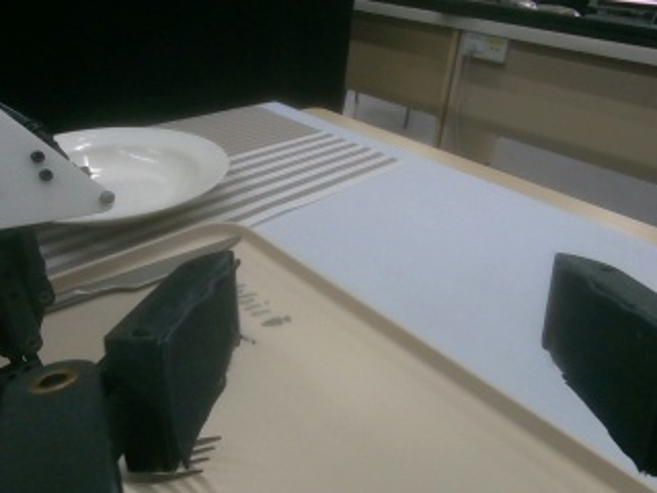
### how far the spot at (202, 253) from the beige tray @ (378, 381)
Tell me briefly.
I get 18.1 cm.

### So how far is the white plate @ (136, 165) from the spot at (639, 235)? Tell me briefly.
roughly 52.8 cm

### Of the spot at (639, 235) and the striped mat @ (276, 155), which sits deeper in the scene? Tell me briefly.
The more distant is the striped mat @ (276, 155).

### How far does the camera sit from the beige tray @ (378, 381)? Tell me briefly.
Looks like 26.1 cm.

### How far does the camera sit from the spot at (602, 290)? Tell me briefly.
I'd say 7.9 cm.

### I need to know which is nearer the camera, the white plate @ (136, 165) or the spot at (606, 169). Tell me briefly.
The white plate @ (136, 165), it seems.

